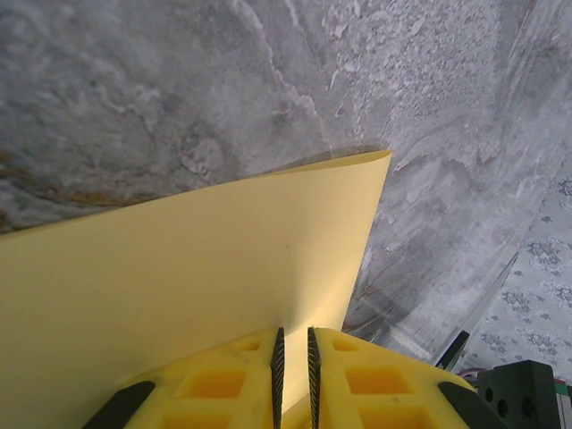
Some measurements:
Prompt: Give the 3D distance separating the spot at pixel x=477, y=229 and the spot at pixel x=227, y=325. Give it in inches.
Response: 8.7 inches

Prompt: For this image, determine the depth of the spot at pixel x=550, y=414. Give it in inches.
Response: 4.8 inches

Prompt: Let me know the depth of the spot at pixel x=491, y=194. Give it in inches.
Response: 8.9 inches

